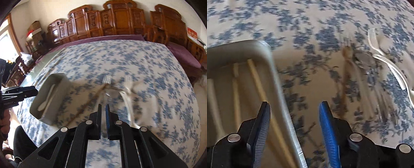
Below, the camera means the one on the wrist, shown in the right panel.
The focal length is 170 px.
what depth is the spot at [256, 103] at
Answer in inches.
Approx. 9.4 in

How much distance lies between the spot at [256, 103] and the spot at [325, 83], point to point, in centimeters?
Approx. 11.7 cm

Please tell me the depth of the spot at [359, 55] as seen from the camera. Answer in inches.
Approx. 12.8 in

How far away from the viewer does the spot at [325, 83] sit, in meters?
Approx. 0.280 m

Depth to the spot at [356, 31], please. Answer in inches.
Approx. 14.1 in

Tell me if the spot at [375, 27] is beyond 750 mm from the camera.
No

